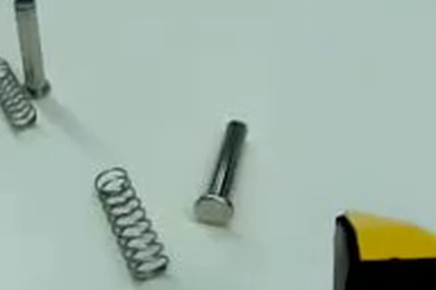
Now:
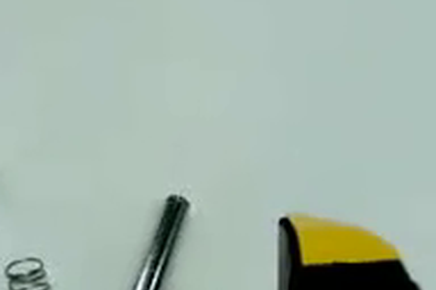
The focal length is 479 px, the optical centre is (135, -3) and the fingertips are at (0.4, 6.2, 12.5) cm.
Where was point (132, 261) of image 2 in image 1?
[205, 170]
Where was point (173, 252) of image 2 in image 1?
[239, 160]
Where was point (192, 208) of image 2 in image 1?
[250, 135]
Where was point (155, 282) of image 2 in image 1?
[228, 175]
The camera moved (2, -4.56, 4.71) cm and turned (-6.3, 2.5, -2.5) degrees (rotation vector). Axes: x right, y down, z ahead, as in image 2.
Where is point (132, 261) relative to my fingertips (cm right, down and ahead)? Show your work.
Match in image 1: (205, 170)
Lens distortion: too large to triangulate
Estimated depth ≈ 17.0 cm
Right of the camera ≈ -0.1 cm
Down from the camera ≈ 10.5 cm
From the fingertips = (right, down, depth) − fingertips = (-0.1, 10.5, 17.0) − (0.4, 6.2, 12.5) = (-0.5, 4.3, 4.5) cm
If I closed now, would that point be between the fingertips? no
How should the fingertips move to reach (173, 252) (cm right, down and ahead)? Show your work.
Match in image 1: (239, 160)
Lens distortion: too large to triangulate
Estimated depth ≈ 16.6 cm
Right of the camera ≈ 1.5 cm
Down from the camera ≈ 9.9 cm
From the fingertips = (right, down, depth) − fingertips = (1.5, 9.9, 16.6) − (0.4, 6.2, 12.5) = (1.1, 3.7, 4.1) cm
If I closed now, would that point be between the fingertips? no
